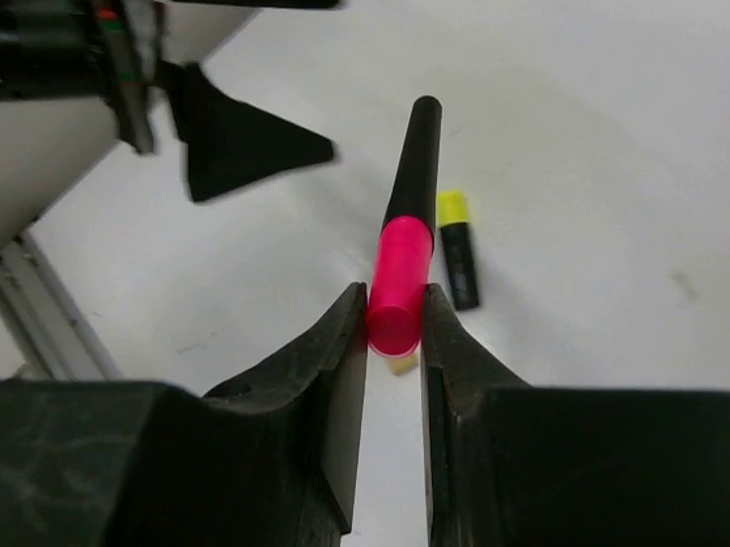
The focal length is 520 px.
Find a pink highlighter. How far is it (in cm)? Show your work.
Position in the image: (407, 236)
Endpoints: (383, 223), (433, 230)
Apparent size = √((433 - 383)² + (230 - 223)²) = 50 px
Real size ≈ 1.5 cm
Depth = focal length × real size / apparent size = 520 × 1.5 / 50 = 15.6 cm
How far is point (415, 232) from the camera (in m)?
0.149
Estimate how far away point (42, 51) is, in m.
0.210
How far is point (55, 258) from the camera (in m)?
0.546
